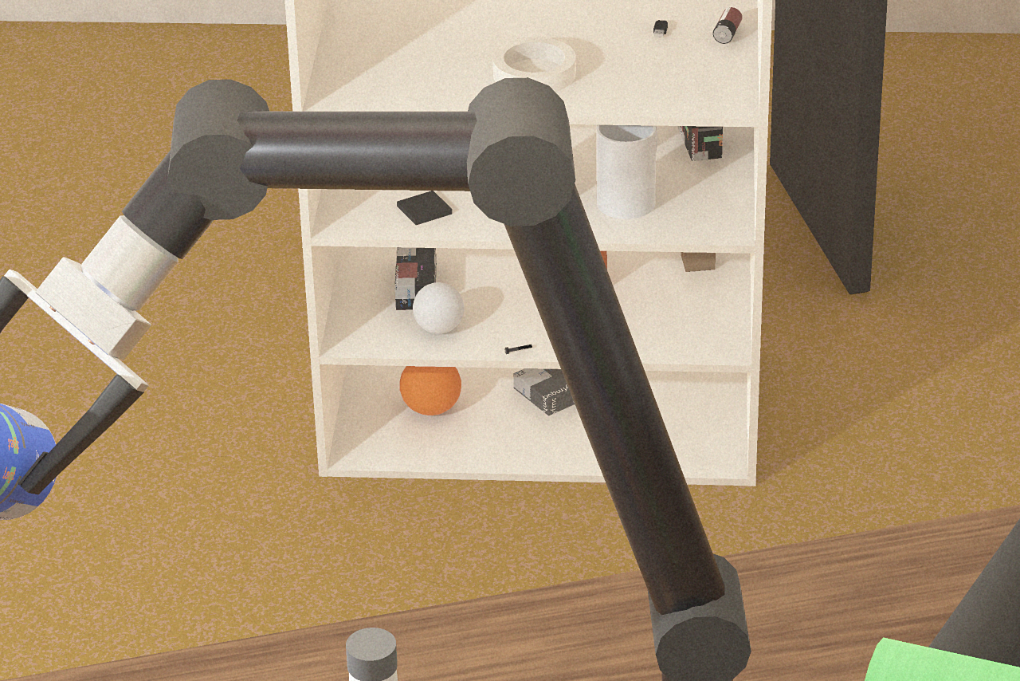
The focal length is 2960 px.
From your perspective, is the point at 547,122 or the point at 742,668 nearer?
the point at 547,122

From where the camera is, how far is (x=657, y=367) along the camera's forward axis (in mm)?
3786

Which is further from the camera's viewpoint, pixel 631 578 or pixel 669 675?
pixel 631 578

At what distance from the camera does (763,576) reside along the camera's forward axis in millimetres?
2273

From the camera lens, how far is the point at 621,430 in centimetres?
186.8

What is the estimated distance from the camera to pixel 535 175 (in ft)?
5.728

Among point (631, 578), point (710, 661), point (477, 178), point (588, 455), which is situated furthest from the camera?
point (588, 455)

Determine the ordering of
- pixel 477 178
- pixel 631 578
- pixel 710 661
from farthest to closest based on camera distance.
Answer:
1. pixel 631 578
2. pixel 710 661
3. pixel 477 178

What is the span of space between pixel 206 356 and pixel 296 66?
0.706 meters

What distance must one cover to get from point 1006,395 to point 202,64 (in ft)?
4.979

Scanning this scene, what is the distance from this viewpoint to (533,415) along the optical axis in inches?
157.72

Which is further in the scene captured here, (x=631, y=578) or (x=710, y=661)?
(x=631, y=578)

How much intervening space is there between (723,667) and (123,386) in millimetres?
443

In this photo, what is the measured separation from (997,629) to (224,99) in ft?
2.095

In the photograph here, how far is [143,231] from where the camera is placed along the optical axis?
185.5 cm

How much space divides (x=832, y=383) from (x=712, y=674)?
83.63 inches

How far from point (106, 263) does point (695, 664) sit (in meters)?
0.473

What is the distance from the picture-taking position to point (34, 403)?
4.071 m

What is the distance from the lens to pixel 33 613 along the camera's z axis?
145.74 inches

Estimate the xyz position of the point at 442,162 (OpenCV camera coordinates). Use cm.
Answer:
(-4.0, -10.7, 177.5)

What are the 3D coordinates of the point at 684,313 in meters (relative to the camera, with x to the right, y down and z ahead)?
(0.228, -0.035, 3.876)

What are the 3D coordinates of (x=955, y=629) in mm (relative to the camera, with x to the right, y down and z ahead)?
(225, 146, 1499)

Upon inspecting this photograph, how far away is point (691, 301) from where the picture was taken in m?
3.898
